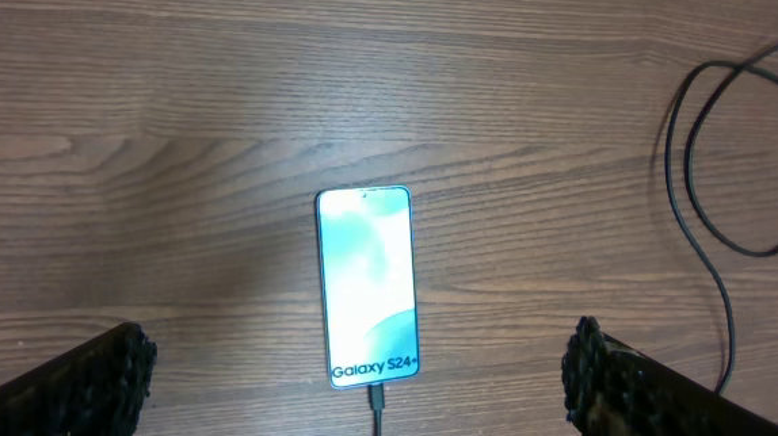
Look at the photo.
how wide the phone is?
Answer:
about 0.073 meters
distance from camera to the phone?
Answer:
about 0.347 meters
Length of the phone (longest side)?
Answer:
about 0.156 meters
